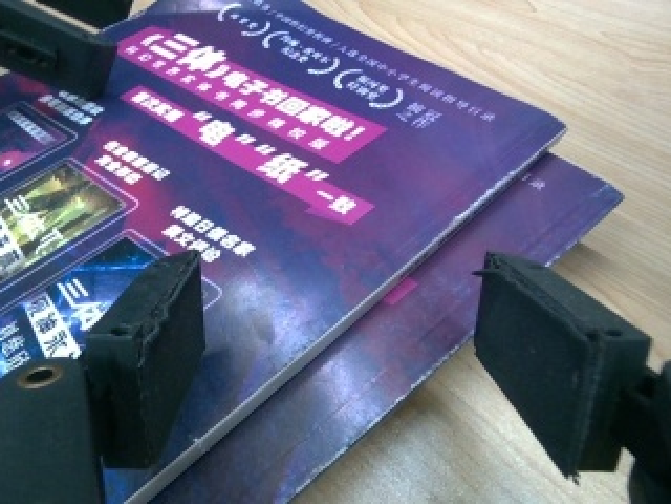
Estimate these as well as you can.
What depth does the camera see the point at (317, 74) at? Close to 174 mm.
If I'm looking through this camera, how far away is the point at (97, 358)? Approximately 62 mm.
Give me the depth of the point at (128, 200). That's 139 mm.
